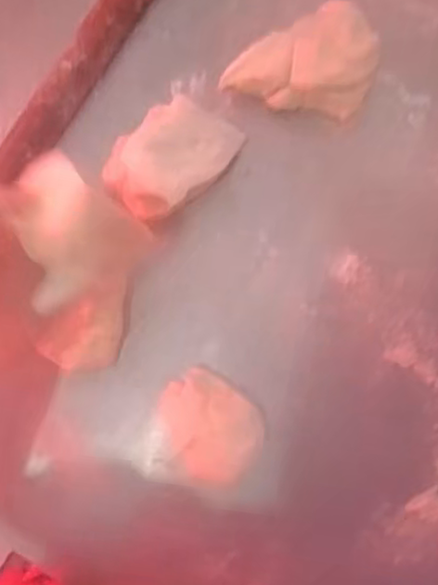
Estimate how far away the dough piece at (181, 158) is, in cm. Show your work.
Endpoints: (119, 203), (218, 114)
Actual size ≈ 9.9 cm
Apparent size = sqrt((218 - 119)^2 + (203 - 114)^2) = 133 px
Focal length ≈ 700 px
Depth = focal length * actual size / apparent size = 700 * 9.9 / 133 = 52.1 cm
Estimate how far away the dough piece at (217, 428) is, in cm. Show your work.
Endpoints: (209, 370), (209, 490)
Actual size ≈ 8.9 cm
Apparent size = 490 - 370 = 120 px
Depth = focal length * actual size / apparent size = 700 * 8.9 / 120 = 51.9 cm
